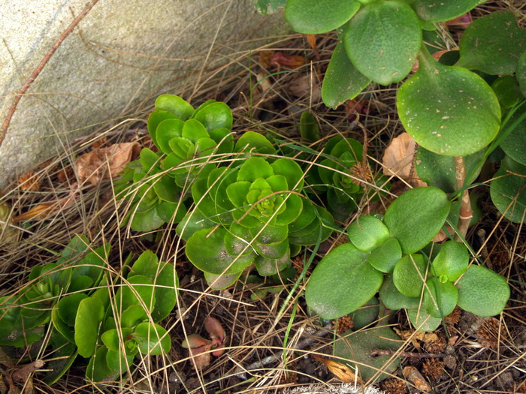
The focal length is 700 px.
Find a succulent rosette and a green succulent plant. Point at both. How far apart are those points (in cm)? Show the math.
Succulent rosette: pixel (251, 219), depth ≈ 35.1 cm
Green succulent plant: pixel (173, 159), depth ≈ 37.7 cm
Offset across the image ≈ 5.3 cm
Depth offset = 37.7 - 35.1 = 2.6 cm
Straight-line distance = √(offset across the image² + depth offset²) = √(5.3² + 2.6²) = 5.9 cm
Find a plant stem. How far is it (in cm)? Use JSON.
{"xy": [464, 200], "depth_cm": 34.6}
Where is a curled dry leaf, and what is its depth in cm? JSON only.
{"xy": [105, 161], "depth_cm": 43.1}
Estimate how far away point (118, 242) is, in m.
0.424
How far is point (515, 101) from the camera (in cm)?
33.6
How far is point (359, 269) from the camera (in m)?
0.339
